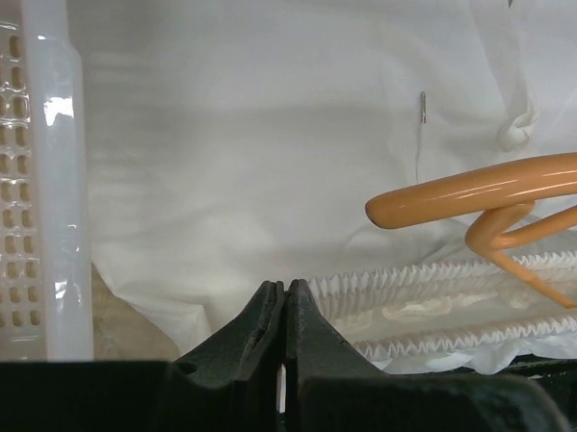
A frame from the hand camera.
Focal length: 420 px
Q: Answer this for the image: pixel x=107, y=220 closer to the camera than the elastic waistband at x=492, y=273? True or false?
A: false
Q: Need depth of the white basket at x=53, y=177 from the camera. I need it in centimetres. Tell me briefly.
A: The camera sees the white basket at x=53, y=177 at a depth of 15.4 centimetres.
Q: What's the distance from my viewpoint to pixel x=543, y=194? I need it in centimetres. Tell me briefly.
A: Relative to the camera, pixel x=543, y=194 sits at a depth of 10.4 centimetres.
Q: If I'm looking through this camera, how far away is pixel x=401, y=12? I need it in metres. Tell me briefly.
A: In this image, the depth of pixel x=401, y=12 is roughly 0.272 metres.
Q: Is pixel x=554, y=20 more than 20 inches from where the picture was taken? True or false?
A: false
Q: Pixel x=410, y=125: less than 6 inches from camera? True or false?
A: false
